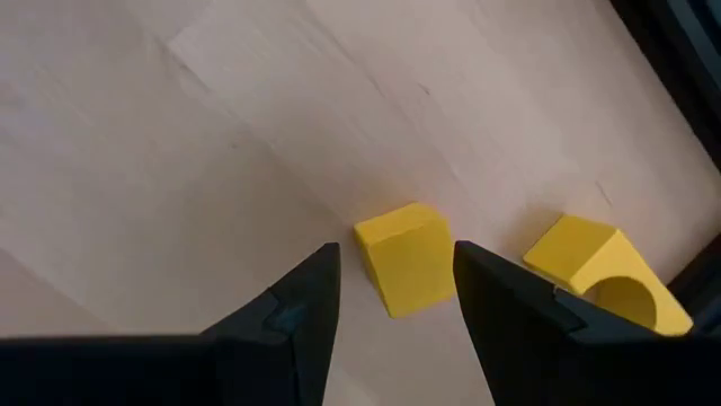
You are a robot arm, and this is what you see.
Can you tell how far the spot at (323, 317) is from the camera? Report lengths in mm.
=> 80 millimetres, roughly.
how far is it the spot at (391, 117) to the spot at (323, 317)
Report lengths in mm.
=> Looks like 95 millimetres.
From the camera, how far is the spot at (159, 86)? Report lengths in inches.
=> Estimated at 5.3 inches.
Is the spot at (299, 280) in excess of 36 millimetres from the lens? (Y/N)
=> Y
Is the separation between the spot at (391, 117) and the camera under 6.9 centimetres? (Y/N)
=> N
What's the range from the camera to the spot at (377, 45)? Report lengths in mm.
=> The spot at (377, 45) sits about 145 millimetres away.
